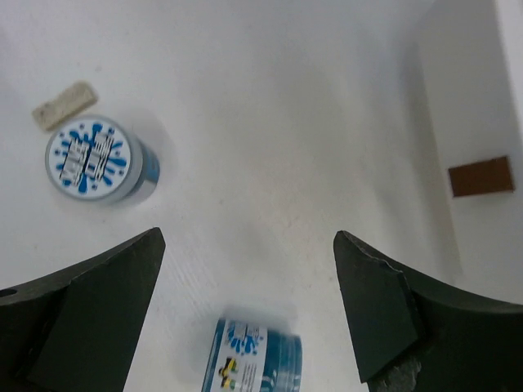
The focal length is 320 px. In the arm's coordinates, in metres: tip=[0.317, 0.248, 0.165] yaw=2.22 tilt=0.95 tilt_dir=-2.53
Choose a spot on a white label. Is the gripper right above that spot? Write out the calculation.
White label: pixel (239, 371)
Going straight down, the gripper lands at: (245, 228)
Gap right in the picture ~ -0.005 m
Gap up in the picture ~ -0.102 m
Picture right, in the arm's axes = (cos(yaw), sin(yaw)) = (cos(2.22), sin(2.22)) = (-0.605, 0.797)
Picture up, in the arm's axes = (-sin(yaw), cos(yaw)) = (-0.797, -0.605)
Move = gap right * picture right + gap up * picture up = -0.005 * (-0.605, 0.797) + (-0.102) * (-0.797, -0.605) = (0.084, 0.058) m
New position = tip + move = (0.317, 0.248) + (0.084, 0.058) = (0.401, 0.306) m
Distance to move = sqrt(0.084**2 + 0.058**2) = 0.102 m
Lined up (within 0.02 m)? 0.102 >= 0.02, so no
